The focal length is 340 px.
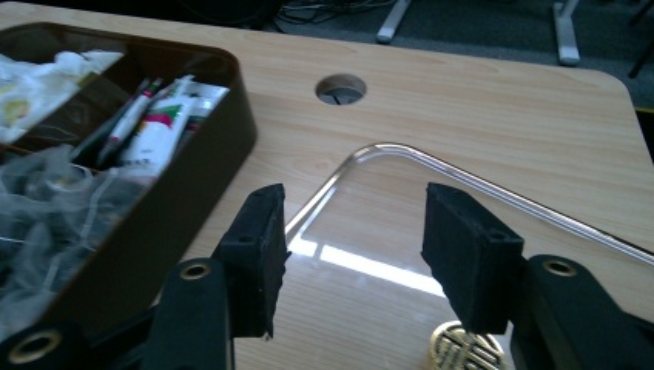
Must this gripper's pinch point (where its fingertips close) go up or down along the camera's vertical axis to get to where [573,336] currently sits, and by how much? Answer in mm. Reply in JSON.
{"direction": "down", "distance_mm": 16}

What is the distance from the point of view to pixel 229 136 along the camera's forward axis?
0.790ft

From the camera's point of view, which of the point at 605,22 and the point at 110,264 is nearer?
the point at 110,264

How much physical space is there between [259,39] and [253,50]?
23mm

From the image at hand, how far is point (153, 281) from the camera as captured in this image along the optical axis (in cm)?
19.9

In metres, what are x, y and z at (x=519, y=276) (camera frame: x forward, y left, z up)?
(0.071, -0.041, -0.020)

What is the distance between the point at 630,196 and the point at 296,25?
1725 mm

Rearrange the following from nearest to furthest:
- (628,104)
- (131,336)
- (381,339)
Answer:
(131,336), (381,339), (628,104)

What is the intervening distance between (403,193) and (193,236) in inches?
5.93

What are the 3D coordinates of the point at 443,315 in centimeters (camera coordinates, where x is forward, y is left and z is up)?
(19.2, -6.7, -7.5)

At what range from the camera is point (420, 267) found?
21.0 cm

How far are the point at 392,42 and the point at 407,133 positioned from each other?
143.3 centimetres

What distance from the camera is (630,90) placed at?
3.993ft

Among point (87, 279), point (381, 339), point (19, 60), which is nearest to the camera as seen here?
point (87, 279)

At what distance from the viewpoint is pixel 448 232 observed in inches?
3.39

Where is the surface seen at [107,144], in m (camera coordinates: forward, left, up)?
(0.223, 0.147, 0.027)

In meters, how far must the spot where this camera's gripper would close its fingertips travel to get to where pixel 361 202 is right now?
0.131

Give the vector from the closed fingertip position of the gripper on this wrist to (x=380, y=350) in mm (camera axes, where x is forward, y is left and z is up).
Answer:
(70, -21, -84)

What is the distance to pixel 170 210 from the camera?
0.199 meters

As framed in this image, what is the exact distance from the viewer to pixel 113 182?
0.618ft

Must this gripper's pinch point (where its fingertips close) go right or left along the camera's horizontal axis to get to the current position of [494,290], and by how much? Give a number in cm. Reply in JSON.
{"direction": "right", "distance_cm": 2.8}

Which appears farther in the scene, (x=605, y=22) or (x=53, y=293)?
(x=605, y=22)

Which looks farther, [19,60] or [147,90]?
[19,60]

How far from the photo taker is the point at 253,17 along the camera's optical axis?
1.573 m

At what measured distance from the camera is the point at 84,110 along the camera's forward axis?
26.2 cm

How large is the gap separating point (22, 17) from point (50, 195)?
0.438 metres

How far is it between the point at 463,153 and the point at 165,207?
217 mm
